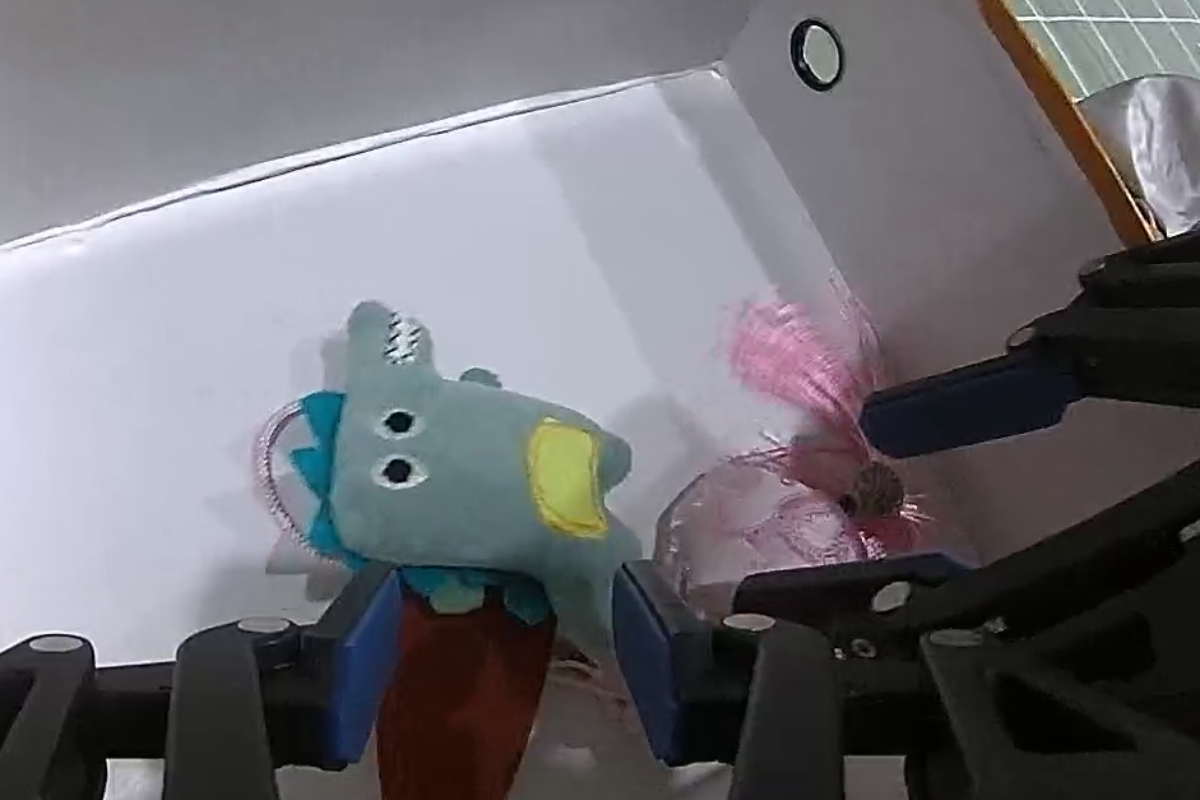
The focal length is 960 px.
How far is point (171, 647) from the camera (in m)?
0.22
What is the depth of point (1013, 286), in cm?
23.6
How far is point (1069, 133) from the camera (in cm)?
20.4
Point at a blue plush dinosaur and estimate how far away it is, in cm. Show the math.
Location: (464, 482)
Edges: (419, 590), (516, 395)
Span in the image = sqrt((516 - 419)^2 + (590 - 395)^2) = 218 px
True span: about 5.1 cm
Distance from the camera = focal length * true span / span in the image = 960 * 5.1 / 218 = 22.5 cm
